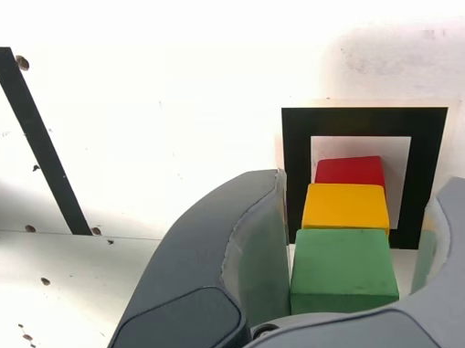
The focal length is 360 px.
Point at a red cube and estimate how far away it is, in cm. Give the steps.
Location: (358, 169)
Opposite edges: (317, 166), (382, 173)
Size in the image = sqrt((382 - 317)**2 + (173 - 166)**2) = 65 px
True size ~ 4.0 cm
Distance from the camera = focal length * true size / size in the image = 360 * 4.0 / 65 = 22.2 cm
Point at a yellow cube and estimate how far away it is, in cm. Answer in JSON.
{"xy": [333, 205], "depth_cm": 17.9}
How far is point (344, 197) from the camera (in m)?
0.185
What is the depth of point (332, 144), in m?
0.228
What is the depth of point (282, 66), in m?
0.206
